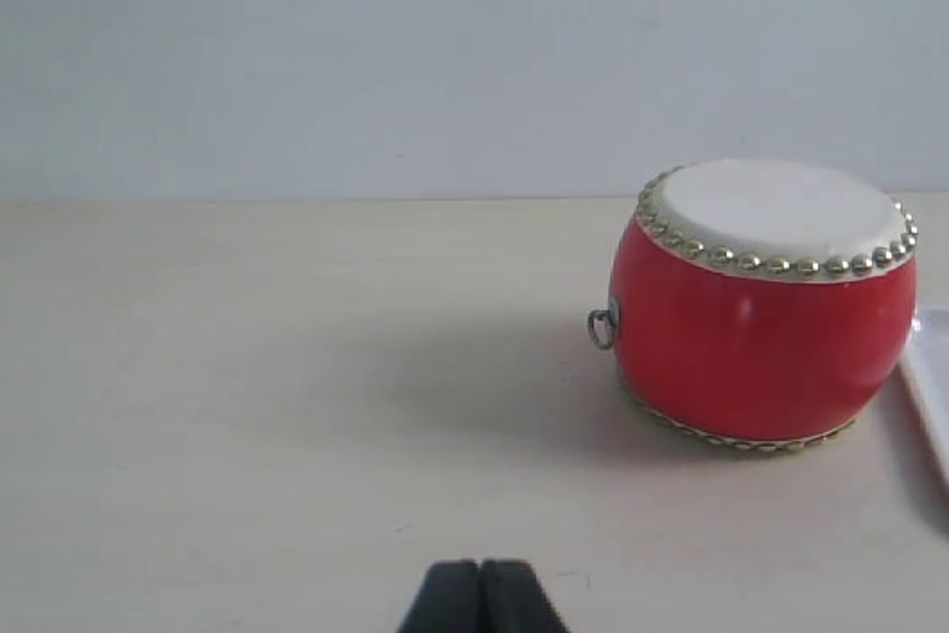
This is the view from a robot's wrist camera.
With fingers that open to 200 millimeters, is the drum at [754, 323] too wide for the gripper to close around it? No.
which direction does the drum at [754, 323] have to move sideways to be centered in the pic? Left.
